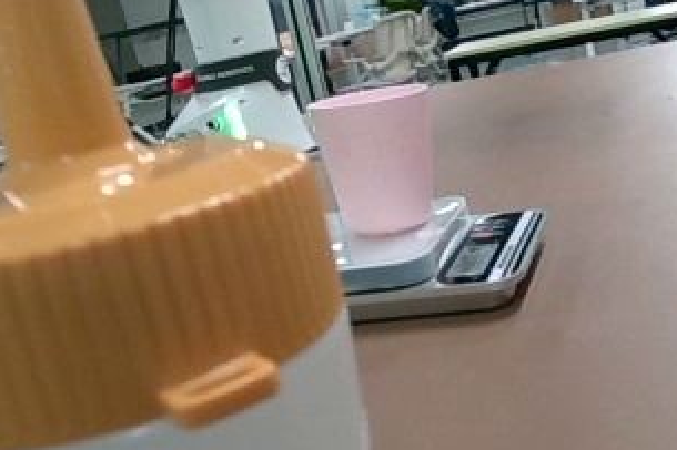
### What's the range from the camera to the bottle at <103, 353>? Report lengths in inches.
3

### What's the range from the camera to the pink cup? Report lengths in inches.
20

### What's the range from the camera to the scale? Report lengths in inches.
20

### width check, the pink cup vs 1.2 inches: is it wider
yes

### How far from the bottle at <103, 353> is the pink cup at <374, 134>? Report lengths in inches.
17

